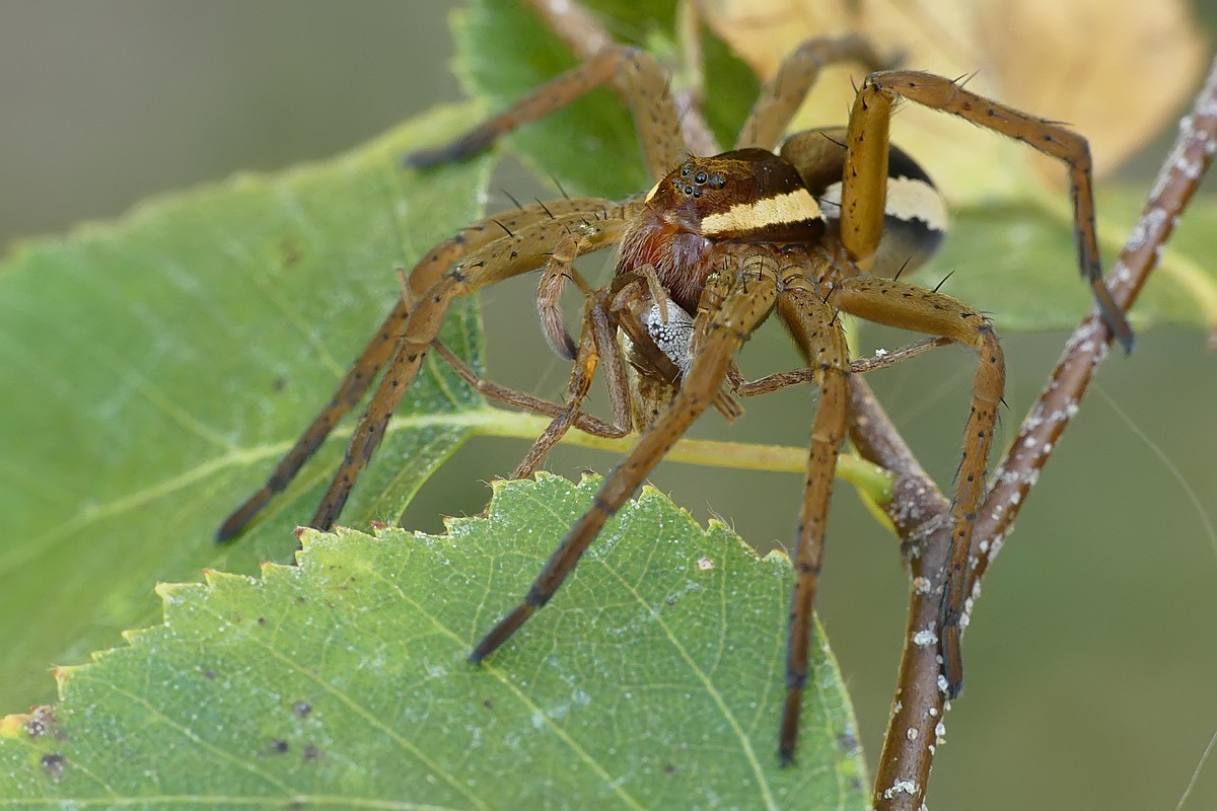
How wide does the hand have to open to take the spider at column 713, row 299?
[1] 6 mm
[2] 20 mm
[3] 39 mm
[4] 11 mm
[3]
Checking: how far is the spider at column 713, row 299 from my camera right now?
[1] 34 mm
[2] 66 mm
[3] 17 mm
[4] 130 mm
[2]
